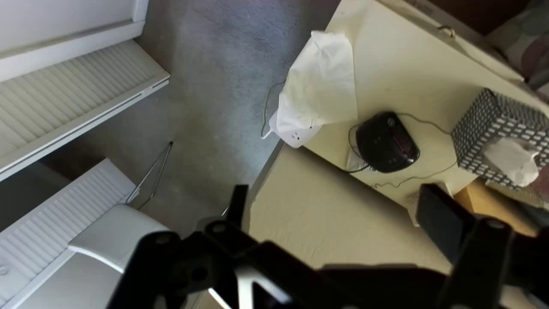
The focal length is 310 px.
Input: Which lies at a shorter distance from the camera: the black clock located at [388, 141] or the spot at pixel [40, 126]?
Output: the black clock located at [388, 141]
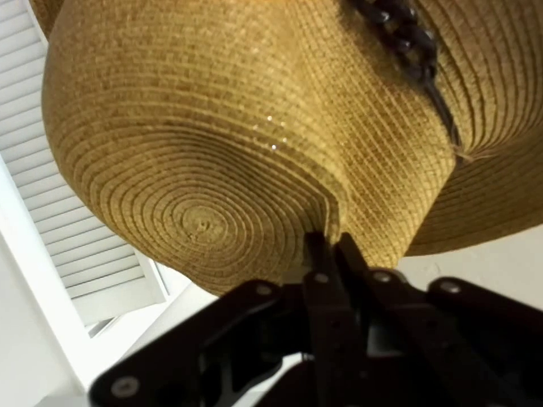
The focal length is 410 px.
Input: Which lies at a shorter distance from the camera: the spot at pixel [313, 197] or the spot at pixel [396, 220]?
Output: the spot at pixel [313, 197]
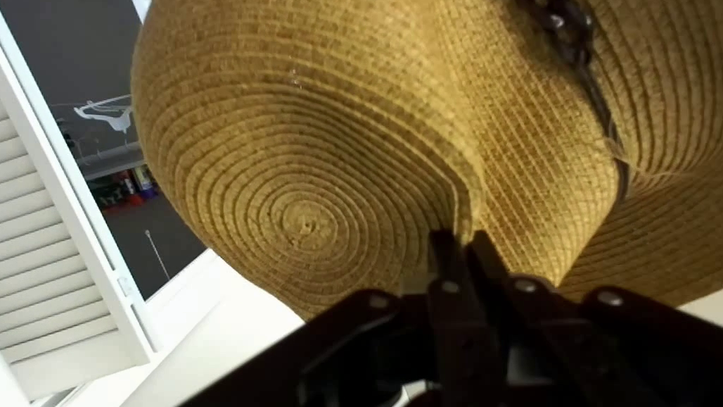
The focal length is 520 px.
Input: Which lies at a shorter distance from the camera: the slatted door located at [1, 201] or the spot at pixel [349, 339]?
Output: the spot at pixel [349, 339]
